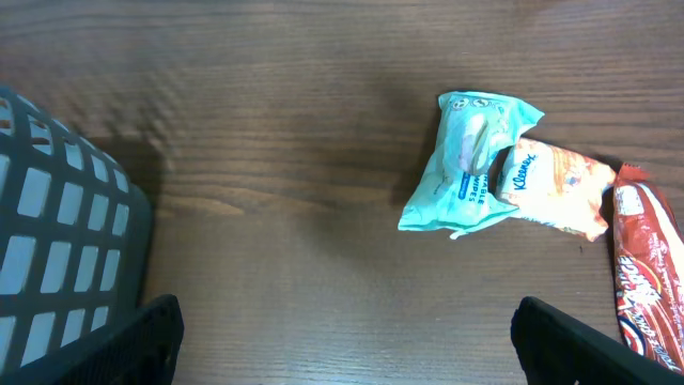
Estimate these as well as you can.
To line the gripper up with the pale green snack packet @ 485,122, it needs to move 3.9 in right.
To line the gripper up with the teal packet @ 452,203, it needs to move 2.8 in right.
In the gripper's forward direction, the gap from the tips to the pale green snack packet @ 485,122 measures 6.5 in.
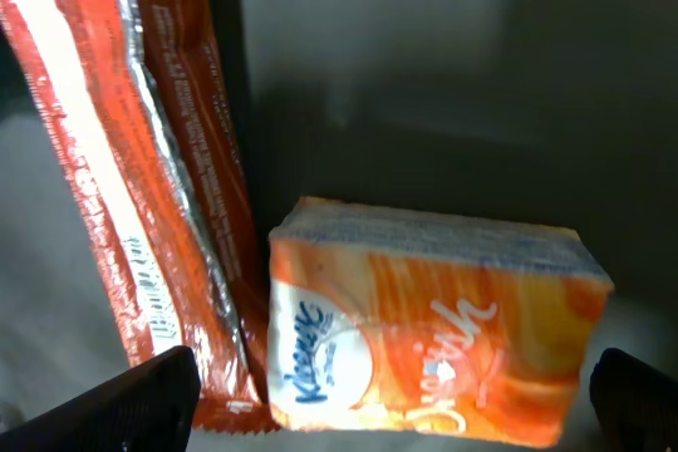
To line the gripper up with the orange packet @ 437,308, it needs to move 0.4 in right.
